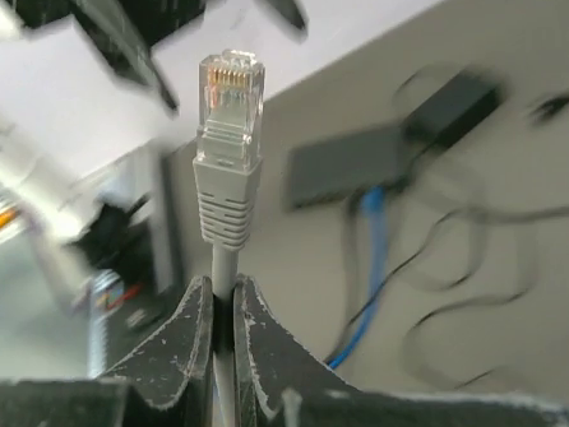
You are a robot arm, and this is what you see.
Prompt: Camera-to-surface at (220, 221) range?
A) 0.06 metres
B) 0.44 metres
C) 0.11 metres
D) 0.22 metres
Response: C

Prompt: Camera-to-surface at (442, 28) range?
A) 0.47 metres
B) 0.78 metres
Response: B

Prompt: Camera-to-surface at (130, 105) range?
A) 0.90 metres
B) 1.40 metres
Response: A

